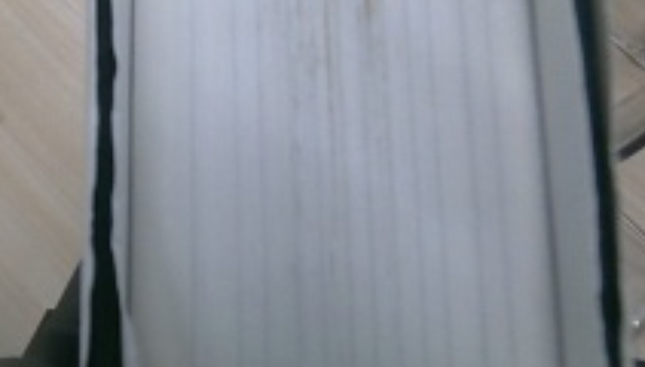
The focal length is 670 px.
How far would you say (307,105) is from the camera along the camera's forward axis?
70mm

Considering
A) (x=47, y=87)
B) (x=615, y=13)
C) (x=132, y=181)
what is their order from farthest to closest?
(x=615, y=13) > (x=47, y=87) > (x=132, y=181)

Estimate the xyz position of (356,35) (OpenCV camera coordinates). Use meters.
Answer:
(0.003, -0.015, 0.072)

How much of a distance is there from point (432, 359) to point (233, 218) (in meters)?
0.024

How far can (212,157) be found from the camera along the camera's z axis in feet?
0.223

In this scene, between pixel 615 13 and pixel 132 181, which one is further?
pixel 615 13

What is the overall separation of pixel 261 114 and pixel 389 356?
0.028m

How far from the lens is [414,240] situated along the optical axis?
69mm

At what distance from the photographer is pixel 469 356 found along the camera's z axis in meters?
0.067

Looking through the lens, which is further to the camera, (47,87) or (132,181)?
(47,87)

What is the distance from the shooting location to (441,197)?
7.0cm

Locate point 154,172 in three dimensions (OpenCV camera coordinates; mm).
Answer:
(-17, -1, 67)

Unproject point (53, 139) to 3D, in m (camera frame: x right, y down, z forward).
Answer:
(-0.121, -0.020, 0.288)

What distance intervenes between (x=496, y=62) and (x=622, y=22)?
0.269 m

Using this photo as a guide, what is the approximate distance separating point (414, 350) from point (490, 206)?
0.016 m

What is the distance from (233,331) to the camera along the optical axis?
65mm

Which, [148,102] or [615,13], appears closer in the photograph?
[148,102]

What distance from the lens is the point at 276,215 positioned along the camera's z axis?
0.068m

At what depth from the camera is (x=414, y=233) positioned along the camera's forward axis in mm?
69

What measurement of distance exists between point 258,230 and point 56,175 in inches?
9.63

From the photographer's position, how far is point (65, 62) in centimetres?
29.5

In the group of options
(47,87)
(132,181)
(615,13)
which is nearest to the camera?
(132,181)
